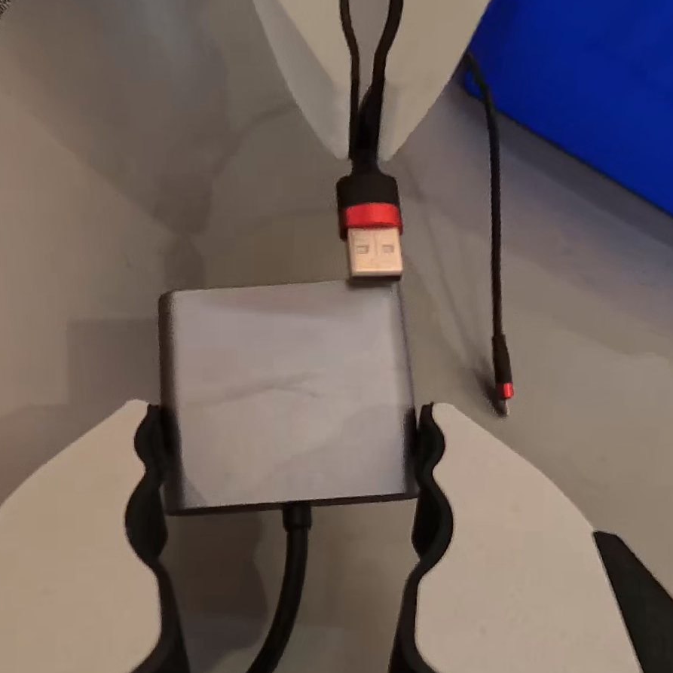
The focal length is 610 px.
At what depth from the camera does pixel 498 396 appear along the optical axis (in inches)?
10.19

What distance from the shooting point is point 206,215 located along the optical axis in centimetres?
23.7

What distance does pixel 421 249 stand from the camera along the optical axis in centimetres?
28.4

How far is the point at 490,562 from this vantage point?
82 mm

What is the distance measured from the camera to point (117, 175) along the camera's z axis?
0.743 feet

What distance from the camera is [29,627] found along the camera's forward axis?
66 mm
